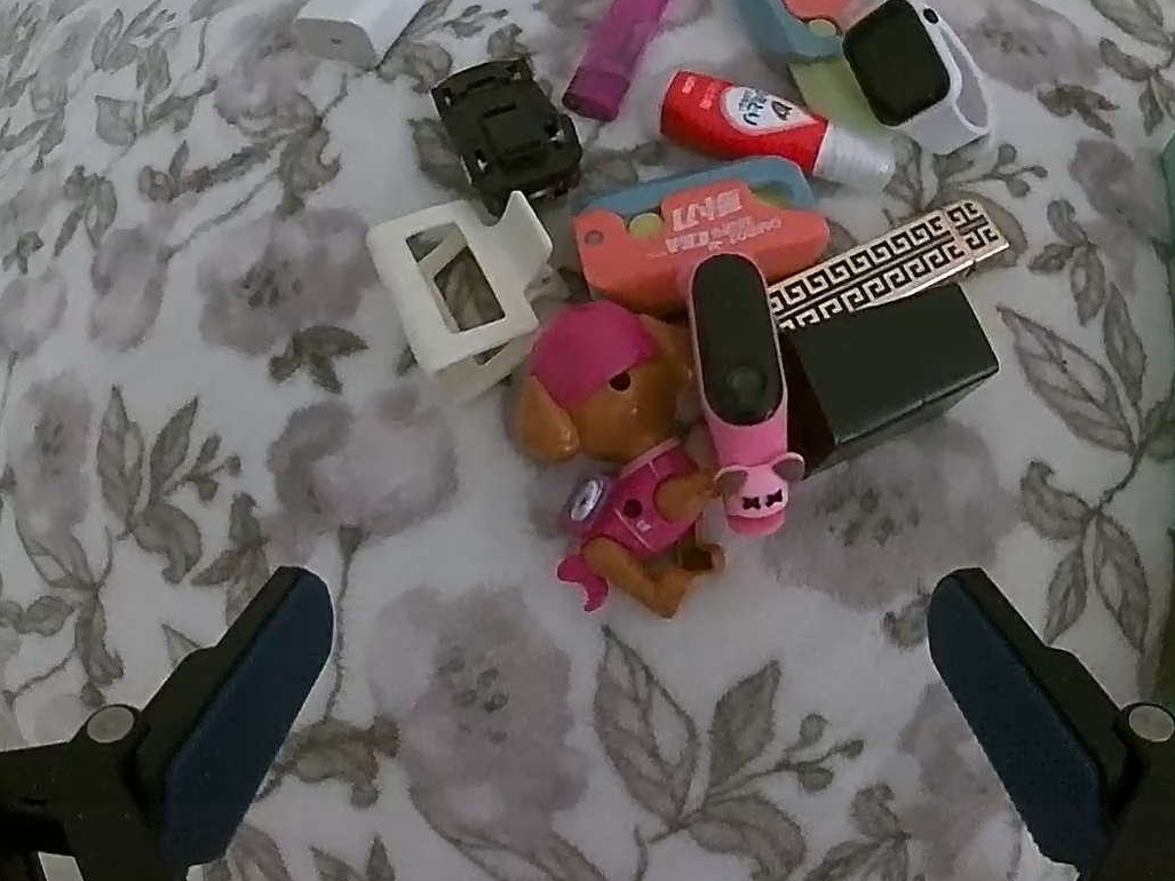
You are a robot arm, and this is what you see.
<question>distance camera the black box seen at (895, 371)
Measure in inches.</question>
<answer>6.0</answer>
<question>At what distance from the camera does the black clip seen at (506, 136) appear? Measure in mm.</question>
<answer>198</answer>
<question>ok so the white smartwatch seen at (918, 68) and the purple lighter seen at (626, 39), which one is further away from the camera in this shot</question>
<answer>purple lighter</answer>
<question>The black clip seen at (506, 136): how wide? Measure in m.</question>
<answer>0.034</answer>
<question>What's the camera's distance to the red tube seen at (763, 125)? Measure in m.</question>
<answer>0.201</answer>
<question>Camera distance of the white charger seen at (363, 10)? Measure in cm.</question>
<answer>23.0</answer>
